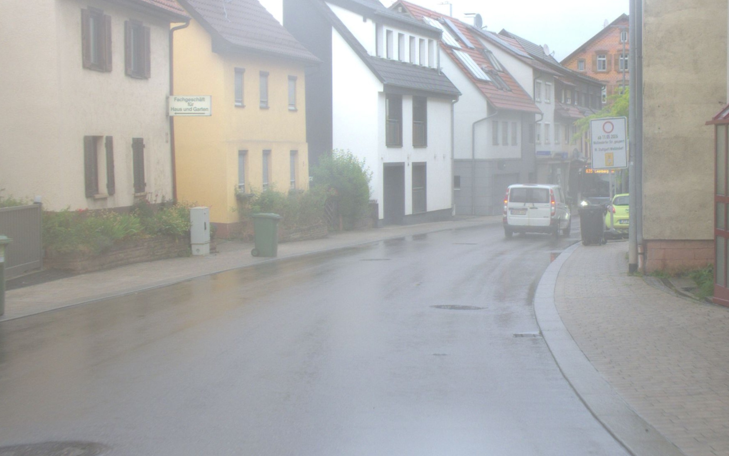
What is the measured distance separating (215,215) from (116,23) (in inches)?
213

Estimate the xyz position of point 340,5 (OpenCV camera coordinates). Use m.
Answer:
(-0.95, -8.91, 57.29)

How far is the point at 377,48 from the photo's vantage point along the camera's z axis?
5701 cm

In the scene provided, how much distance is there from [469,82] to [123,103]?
44.9m

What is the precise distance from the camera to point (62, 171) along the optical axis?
2824cm

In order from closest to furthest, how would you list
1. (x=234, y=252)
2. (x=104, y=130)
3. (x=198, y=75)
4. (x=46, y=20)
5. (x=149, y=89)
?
1. (x=46, y=20)
2. (x=104, y=130)
3. (x=149, y=89)
4. (x=234, y=252)
5. (x=198, y=75)

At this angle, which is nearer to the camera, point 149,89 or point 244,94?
point 149,89

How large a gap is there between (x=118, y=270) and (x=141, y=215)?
292cm

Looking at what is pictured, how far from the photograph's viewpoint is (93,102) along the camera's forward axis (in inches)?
1160

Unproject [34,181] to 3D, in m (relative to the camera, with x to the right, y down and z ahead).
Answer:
(-6.55, -0.92, 28.31)

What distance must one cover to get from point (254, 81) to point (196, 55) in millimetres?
2103

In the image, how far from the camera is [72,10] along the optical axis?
2826 cm

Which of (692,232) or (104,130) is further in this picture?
(104,130)

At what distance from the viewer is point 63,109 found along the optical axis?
28.2 metres

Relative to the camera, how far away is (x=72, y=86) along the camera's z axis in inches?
1112

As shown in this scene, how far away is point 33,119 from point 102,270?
3486mm

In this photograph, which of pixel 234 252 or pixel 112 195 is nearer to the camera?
pixel 112 195

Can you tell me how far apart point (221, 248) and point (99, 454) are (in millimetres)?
25881

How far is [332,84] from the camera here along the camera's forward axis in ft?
186

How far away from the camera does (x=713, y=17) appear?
25.8 meters

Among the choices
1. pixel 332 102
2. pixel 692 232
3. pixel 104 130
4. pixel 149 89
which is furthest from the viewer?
pixel 332 102

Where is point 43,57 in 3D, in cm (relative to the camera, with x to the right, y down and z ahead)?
(-637, -336, 2821)

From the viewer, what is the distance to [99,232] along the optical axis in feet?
90.5
